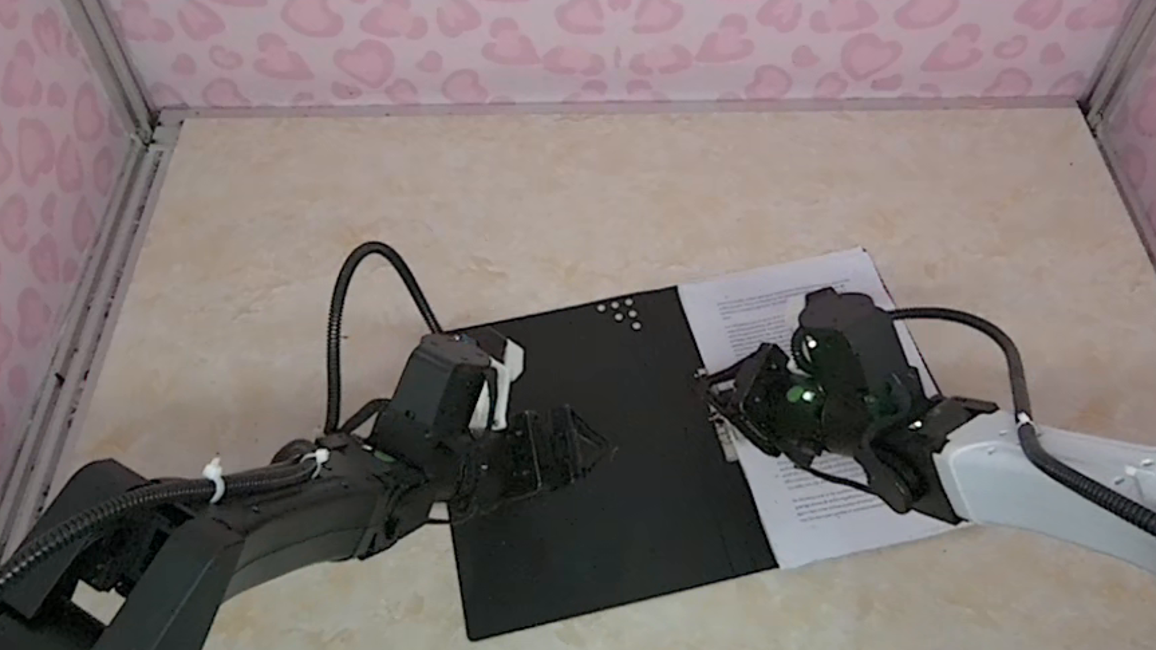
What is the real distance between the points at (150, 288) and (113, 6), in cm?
33.3
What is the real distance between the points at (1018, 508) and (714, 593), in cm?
32.8
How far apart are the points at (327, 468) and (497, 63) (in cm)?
68.1
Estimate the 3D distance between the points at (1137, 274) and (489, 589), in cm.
75.6
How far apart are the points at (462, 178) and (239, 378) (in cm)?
34.0
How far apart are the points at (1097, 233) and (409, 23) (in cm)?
81.7
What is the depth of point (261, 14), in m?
1.16
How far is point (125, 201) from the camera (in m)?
1.21
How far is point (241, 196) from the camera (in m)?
1.17
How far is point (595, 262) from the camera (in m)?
1.09
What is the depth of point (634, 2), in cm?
115.5
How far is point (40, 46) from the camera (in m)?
1.06
